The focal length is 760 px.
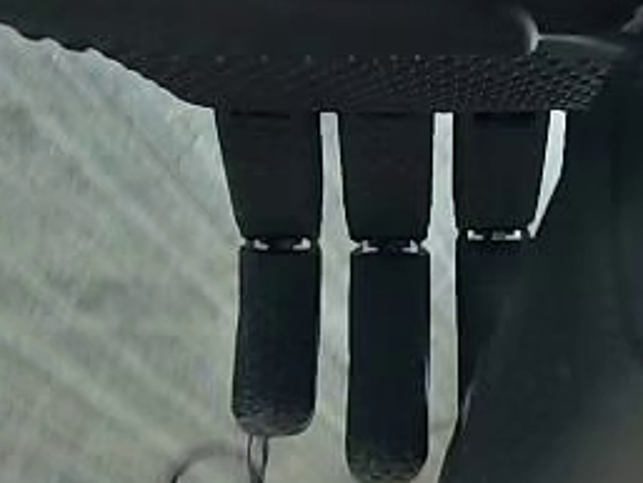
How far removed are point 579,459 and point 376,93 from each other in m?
0.046

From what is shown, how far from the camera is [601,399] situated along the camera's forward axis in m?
0.059

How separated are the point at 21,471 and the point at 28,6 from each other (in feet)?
2.496

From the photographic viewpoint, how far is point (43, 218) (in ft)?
2.272

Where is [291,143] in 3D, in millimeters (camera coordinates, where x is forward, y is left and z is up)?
(127, 5, 16)

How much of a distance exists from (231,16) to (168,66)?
2.7 cm

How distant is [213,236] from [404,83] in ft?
2.341

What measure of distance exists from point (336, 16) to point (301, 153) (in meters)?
0.072

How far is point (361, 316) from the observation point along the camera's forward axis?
5.80 inches

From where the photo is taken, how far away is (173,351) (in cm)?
80.0

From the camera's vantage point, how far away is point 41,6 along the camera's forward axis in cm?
6.5

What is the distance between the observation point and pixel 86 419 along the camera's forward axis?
2.524 ft

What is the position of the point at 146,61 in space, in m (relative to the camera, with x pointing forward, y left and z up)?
(0.080, 0.017, 0.018)

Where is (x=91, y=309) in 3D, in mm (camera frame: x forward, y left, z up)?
(739, 206, -63)

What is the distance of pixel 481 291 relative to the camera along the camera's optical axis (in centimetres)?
14.4

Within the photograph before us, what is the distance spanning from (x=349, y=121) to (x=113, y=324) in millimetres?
672

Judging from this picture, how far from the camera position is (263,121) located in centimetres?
12.3

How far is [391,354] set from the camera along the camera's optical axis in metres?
0.144
